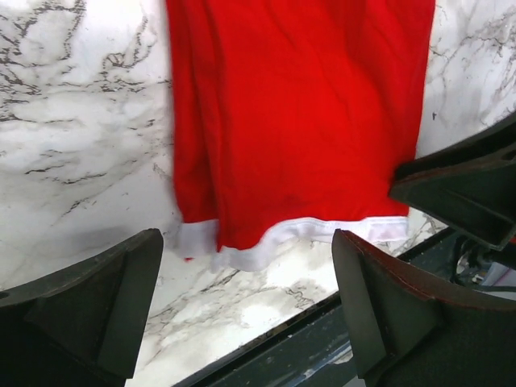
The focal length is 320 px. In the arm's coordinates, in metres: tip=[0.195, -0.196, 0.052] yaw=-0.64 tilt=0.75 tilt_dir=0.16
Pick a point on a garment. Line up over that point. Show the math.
Garment: at (298, 93)
Spot straight below the gripper: (223, 219)
Offset right in the image ≈ 0.054 m
Offset up in the image ≈ 0.061 m
Image right, in the arm's axes = (cos(yaw), sin(yaw)) = (cos(-0.64), sin(-0.64)) = (0.802, -0.597)
Image up, in the arm's axes = (-sin(yaw), cos(yaw)) = (0.597, 0.802)
Move = offset right × image right + offset up × image up = 0.054 × (0.802, -0.597) + 0.061 × (0.597, 0.802) = (0.080, 0.017) m
Target = tip + move = (0.195, -0.196) + (0.080, 0.017) = (0.275, -0.179) m
Distance to move = √(0.080² + 0.017²) = 0.082 m
Lined up to begin with (within 0.02 m)? 0.082 ≥ 0.02, so no
